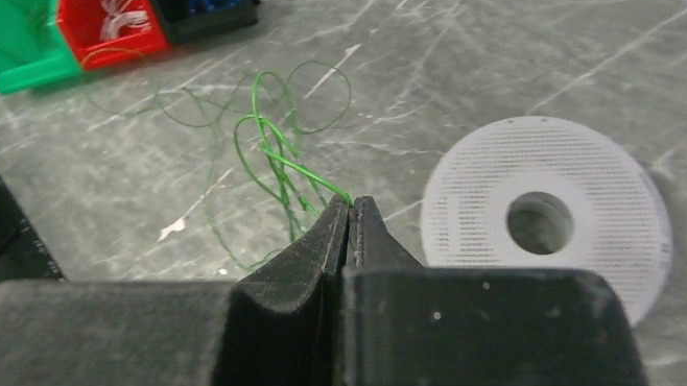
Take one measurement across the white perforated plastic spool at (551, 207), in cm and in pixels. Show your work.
Actual size ≈ 19.9 cm
Edges: (432, 173), (672, 243)
Apparent size = sqrt((672 - 432)^2 + (243 - 173)^2) = 250 px
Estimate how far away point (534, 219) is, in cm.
43.9
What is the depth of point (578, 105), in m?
0.485
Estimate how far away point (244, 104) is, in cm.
55.8
